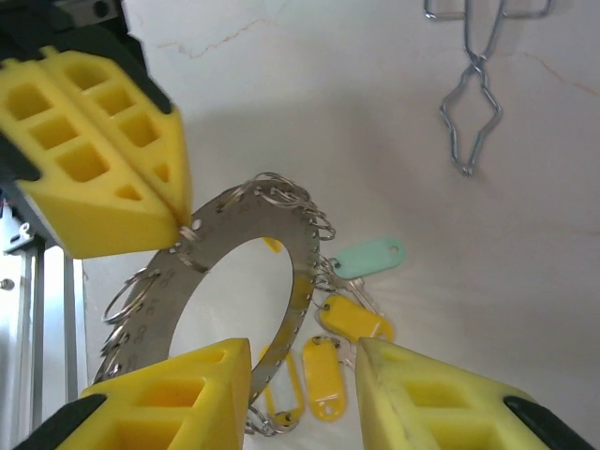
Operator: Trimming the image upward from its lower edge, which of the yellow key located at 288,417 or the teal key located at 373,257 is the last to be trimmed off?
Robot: The teal key.
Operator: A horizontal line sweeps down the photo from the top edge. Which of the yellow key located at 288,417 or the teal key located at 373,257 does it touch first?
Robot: The teal key.
